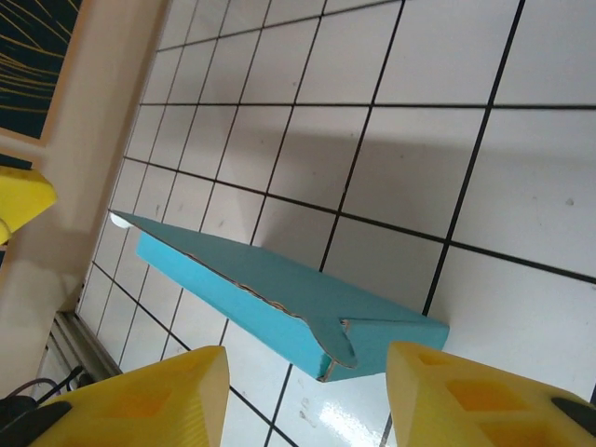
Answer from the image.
estimated depth of the surface at x=304, y=275 - 268 millimeters
estimated depth of the surface at x=494, y=55 - 262 millimeters
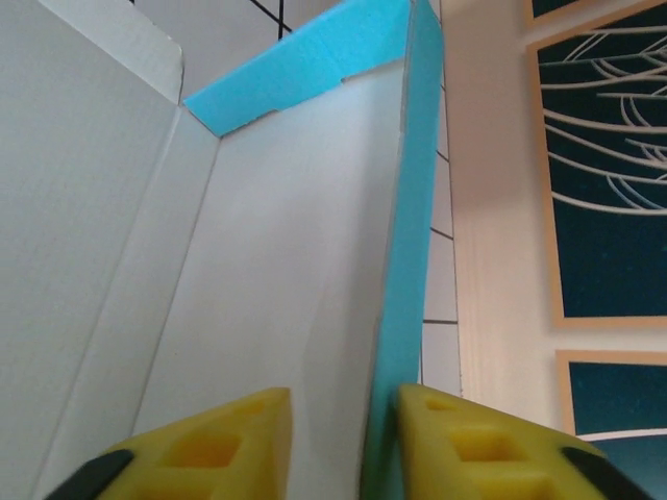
estimated depth of the surface at x=39, y=64 - 162 millimeters
estimated depth of the surface at x=239, y=18 - 253 millimeters
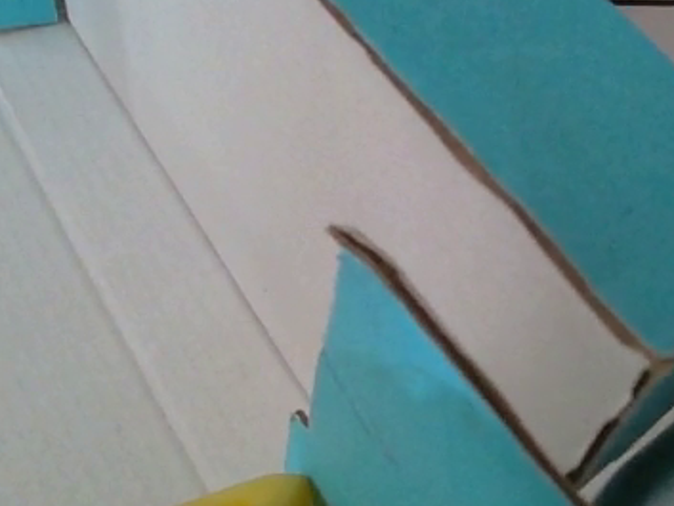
estimated depth of the surface at x=168, y=426 - 173 millimeters
estimated depth of the surface at x=338, y=426 - 84 millimeters
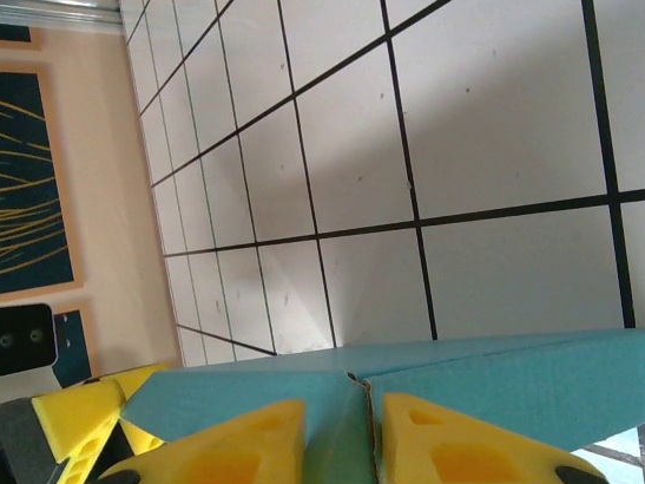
estimated depth of the surface at x=429, y=432 - 72 millimeters
estimated depth of the surface at x=458, y=463 - 69 millimeters
